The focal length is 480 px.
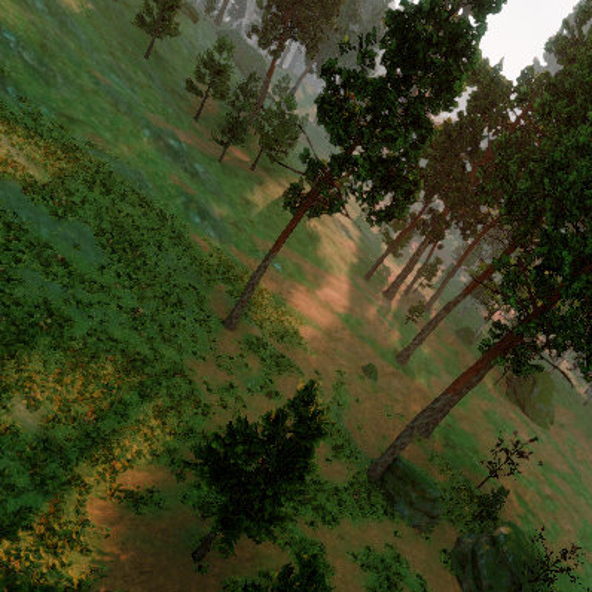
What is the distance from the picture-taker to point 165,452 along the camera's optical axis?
22.2 metres

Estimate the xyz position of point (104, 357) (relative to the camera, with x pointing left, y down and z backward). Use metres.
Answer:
(9.00, 3.13, -23.92)

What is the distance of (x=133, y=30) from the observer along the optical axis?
6105 centimetres

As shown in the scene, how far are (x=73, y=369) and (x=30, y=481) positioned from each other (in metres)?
5.82

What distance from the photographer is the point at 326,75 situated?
998 inches

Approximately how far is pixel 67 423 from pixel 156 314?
9.62 metres

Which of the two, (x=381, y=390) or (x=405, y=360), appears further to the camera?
(x=405, y=360)

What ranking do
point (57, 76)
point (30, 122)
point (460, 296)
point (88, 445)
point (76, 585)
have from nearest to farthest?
point (76, 585) → point (88, 445) → point (30, 122) → point (57, 76) → point (460, 296)

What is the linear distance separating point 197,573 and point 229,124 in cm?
4189

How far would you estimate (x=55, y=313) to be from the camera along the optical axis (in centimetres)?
2385

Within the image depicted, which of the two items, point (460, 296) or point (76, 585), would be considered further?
point (460, 296)

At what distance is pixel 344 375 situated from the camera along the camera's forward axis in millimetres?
37756

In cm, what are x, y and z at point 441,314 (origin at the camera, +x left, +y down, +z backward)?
(-1365, 184, -4332)

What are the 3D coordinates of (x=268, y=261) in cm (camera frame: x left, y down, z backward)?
(155, -198, -3078)

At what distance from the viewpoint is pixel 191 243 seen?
3693 cm

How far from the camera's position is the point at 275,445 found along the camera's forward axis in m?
16.2

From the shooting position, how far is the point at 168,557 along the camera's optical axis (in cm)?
1762

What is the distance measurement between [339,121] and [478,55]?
7.42 m

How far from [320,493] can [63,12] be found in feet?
145

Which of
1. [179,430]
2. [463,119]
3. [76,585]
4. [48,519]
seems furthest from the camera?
[463,119]

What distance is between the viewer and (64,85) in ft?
128

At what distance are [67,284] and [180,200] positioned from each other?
16.7m
